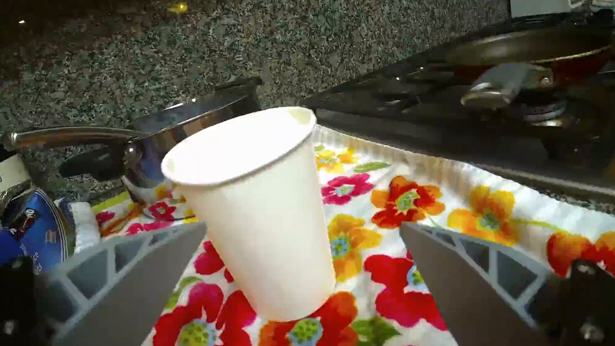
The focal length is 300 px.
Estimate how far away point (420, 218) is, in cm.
21.2
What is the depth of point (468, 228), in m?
0.194
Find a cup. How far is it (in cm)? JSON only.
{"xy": [262, 214], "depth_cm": 13.2}
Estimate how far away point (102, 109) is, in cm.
48.4
